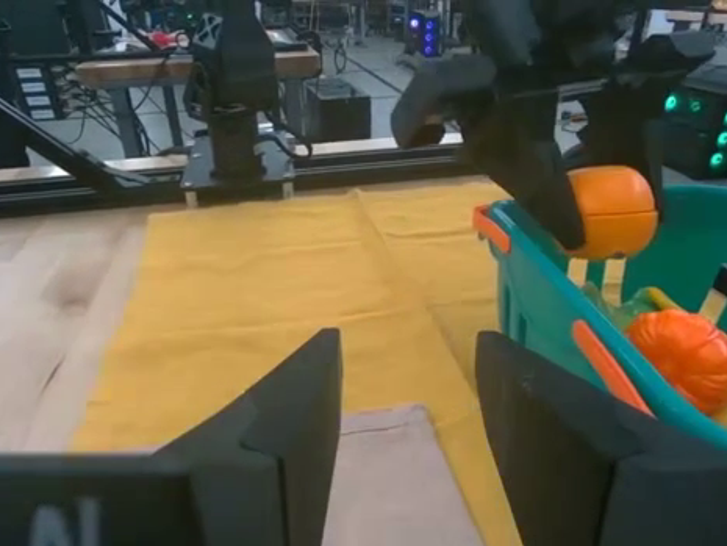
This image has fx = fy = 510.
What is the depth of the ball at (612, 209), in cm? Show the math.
True span ≈ 4.7 cm
Opposite edges: (612, 166), (612, 257)
Span in the image = 257 - 166 = 91 px
Distance = focal length * true span / span in the image = 510 * 4.7 / 91 = 26.3 cm
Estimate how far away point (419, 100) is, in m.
0.249
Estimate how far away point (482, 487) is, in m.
0.242
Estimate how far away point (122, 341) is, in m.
0.347
